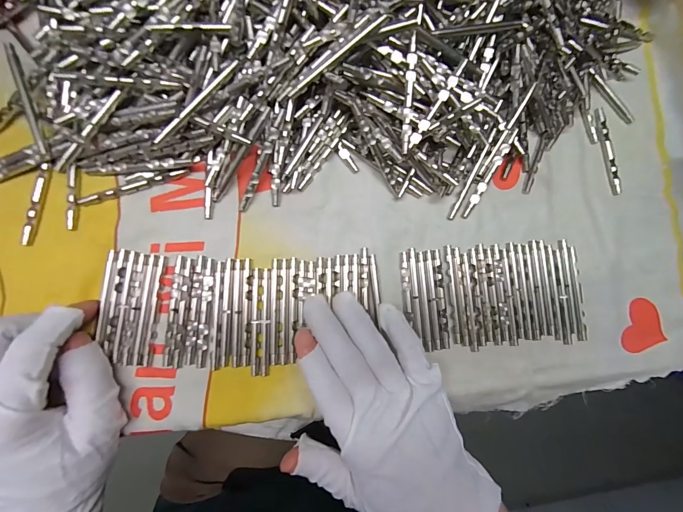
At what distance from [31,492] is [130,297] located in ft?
0.34

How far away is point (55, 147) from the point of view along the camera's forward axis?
0.20 meters

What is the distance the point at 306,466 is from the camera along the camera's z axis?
18.7 centimetres

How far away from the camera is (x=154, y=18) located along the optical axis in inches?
7.40

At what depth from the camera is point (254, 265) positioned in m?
0.22

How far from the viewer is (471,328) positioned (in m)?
0.23

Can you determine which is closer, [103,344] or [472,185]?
[103,344]

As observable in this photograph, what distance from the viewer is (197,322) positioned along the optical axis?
20.8cm

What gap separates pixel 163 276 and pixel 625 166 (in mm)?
347

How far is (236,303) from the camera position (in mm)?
212

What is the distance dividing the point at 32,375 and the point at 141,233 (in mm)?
92

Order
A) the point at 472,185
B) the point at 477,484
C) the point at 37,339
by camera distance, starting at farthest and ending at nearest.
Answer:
the point at 472,185 > the point at 477,484 > the point at 37,339

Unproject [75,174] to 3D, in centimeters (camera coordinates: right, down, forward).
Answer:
(-16.8, -5.1, 20.7)

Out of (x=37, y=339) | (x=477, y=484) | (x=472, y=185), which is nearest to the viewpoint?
(x=37, y=339)

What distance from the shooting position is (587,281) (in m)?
0.24

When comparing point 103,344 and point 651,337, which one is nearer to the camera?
point 103,344

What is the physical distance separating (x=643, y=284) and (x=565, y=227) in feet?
0.24

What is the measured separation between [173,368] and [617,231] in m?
0.33

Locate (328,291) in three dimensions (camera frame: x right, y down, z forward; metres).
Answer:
(-0.009, 0.024, 0.219)

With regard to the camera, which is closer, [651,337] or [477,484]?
[477,484]

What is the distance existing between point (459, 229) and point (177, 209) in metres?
0.20

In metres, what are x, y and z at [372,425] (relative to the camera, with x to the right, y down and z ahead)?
(0.017, 0.095, 0.185)

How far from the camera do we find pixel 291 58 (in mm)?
193
